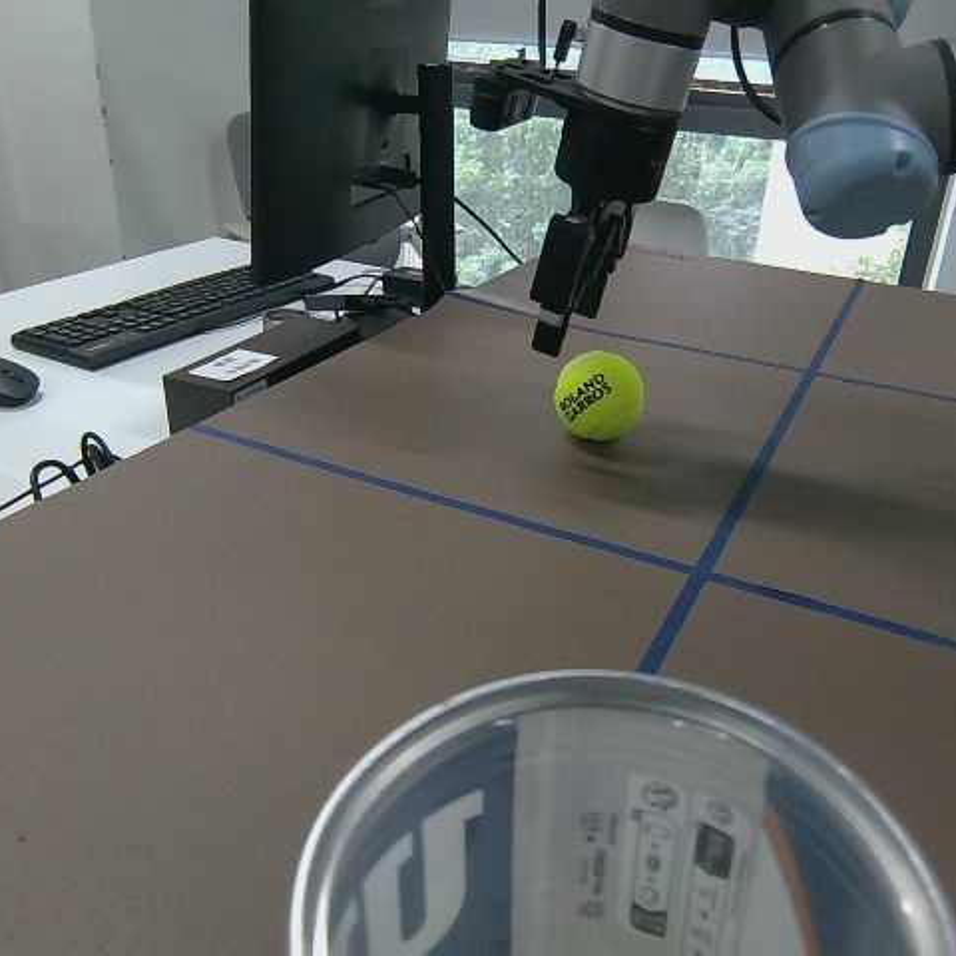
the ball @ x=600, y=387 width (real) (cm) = 6.6
